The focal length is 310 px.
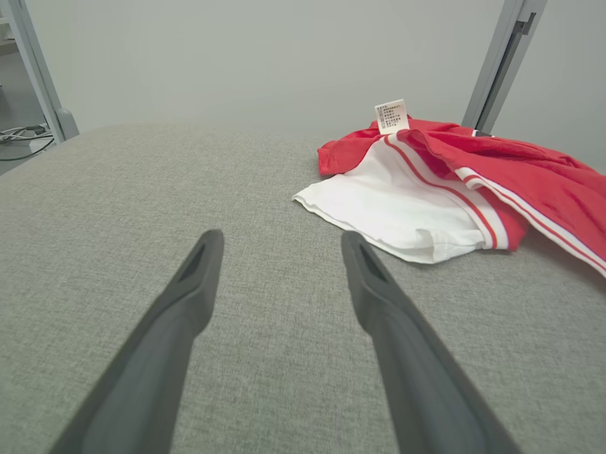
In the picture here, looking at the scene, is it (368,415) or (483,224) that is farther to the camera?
(483,224)

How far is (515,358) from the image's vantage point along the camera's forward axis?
0.163 m

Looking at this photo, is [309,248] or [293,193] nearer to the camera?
[309,248]

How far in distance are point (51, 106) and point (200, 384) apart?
1.034m

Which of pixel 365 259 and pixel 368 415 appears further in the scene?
pixel 368 415

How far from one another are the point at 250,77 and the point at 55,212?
0.521m

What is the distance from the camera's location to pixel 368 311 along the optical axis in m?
0.082

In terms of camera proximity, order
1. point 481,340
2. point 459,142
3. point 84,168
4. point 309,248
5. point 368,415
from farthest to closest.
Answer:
point 84,168 → point 459,142 → point 309,248 → point 481,340 → point 368,415

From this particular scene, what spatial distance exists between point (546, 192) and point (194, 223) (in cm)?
26.3

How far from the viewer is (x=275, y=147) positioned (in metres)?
0.353

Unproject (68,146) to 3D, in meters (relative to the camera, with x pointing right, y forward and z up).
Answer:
(-0.291, 0.364, 0.100)

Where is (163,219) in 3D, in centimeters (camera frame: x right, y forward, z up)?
(-10.9, 23.8, 0.6)

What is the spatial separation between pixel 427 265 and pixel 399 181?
97 millimetres

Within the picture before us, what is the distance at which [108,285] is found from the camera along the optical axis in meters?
0.188

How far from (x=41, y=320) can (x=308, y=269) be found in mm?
159

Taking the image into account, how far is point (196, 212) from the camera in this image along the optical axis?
0.804 feet

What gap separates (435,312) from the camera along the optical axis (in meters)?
0.182

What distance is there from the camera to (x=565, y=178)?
23.9 cm

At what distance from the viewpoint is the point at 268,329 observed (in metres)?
0.170

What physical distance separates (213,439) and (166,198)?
0.190m

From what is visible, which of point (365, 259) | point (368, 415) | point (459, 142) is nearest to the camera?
point (365, 259)

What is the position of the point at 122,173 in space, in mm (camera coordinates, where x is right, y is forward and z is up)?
(-178, 297, 53)

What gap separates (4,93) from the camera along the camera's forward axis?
1.528 meters
